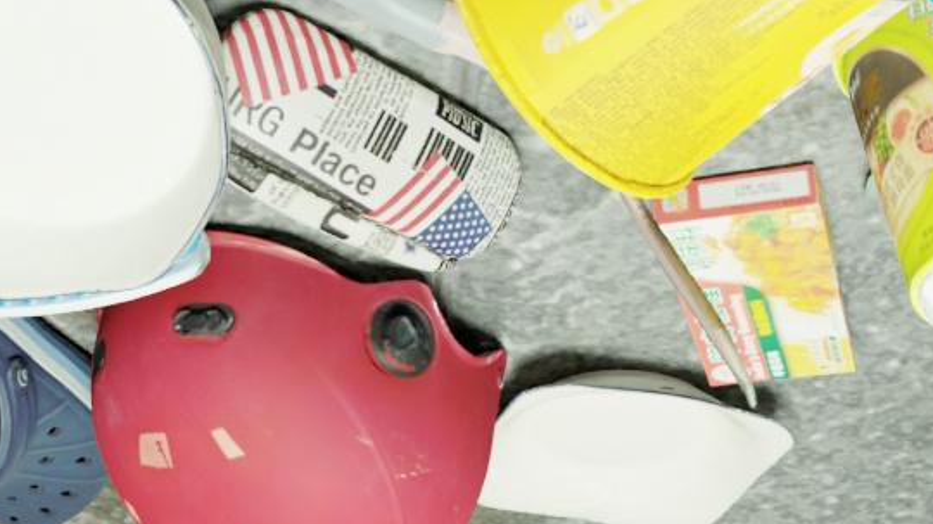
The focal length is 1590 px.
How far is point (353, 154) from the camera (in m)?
0.660
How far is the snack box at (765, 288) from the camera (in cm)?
78.4
